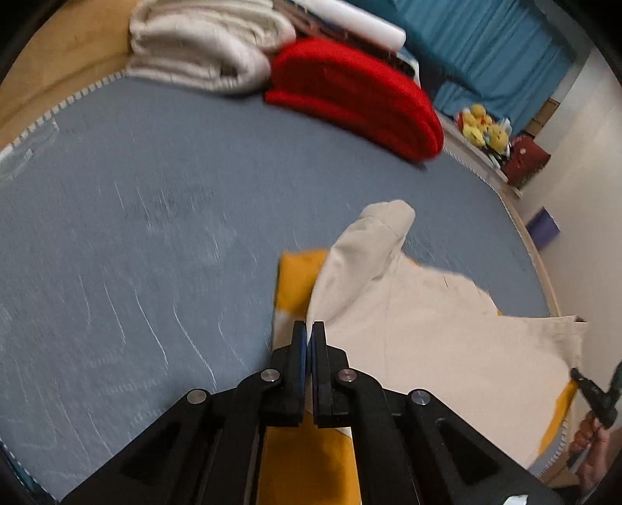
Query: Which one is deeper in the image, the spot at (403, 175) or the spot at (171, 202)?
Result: the spot at (403, 175)
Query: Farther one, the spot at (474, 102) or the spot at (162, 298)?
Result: the spot at (474, 102)
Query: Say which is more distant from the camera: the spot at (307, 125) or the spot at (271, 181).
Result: the spot at (307, 125)
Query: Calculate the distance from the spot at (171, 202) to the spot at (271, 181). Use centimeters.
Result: approximately 17.3 centimetres
